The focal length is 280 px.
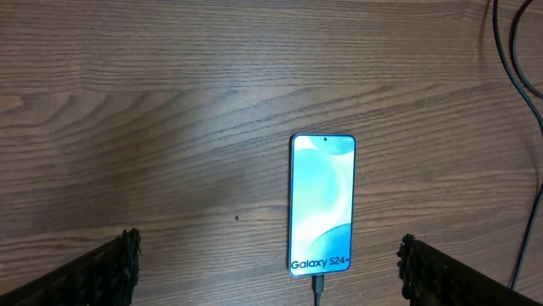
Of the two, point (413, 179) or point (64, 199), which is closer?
point (64, 199)

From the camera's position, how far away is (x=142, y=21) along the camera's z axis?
256mm

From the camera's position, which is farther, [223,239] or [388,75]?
[388,75]

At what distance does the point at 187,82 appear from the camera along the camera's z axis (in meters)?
0.270

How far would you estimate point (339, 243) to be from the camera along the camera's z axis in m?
0.315

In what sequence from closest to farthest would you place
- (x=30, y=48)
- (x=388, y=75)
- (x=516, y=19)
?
(x=30, y=48) < (x=388, y=75) < (x=516, y=19)

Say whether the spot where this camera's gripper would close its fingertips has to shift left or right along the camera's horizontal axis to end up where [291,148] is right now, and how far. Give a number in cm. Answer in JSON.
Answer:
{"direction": "right", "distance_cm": 2.1}

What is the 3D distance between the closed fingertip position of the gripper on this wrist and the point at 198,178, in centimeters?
19.8

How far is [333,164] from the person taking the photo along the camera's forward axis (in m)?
0.306

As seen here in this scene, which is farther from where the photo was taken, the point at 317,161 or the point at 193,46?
the point at 317,161

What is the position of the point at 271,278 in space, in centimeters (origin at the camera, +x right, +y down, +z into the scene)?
(-0.1, 13.9, 30.6)

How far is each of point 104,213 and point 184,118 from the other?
4.61 inches

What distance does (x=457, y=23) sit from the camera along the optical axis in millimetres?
344

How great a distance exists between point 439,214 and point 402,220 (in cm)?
5.6

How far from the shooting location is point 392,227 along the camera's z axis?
1.122 feet

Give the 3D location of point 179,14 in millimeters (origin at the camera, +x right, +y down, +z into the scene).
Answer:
(-89, -133, 264)

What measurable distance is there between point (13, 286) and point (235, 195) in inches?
8.32

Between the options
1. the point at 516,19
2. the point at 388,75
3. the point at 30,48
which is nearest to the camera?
the point at 30,48

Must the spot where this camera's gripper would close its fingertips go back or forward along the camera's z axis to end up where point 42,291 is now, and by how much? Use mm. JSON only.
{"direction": "back", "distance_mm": 36}

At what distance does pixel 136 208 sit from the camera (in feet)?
0.873

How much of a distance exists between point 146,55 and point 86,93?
2.52 inches

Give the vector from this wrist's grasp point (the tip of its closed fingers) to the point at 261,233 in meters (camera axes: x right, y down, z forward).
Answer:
(-0.010, 0.053, 0.204)

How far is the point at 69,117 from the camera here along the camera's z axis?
247 mm

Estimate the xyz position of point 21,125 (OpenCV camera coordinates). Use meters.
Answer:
(-0.219, -0.025, 0.238)

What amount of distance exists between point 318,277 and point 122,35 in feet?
1.059

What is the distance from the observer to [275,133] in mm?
296

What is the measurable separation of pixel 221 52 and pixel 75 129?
153 mm
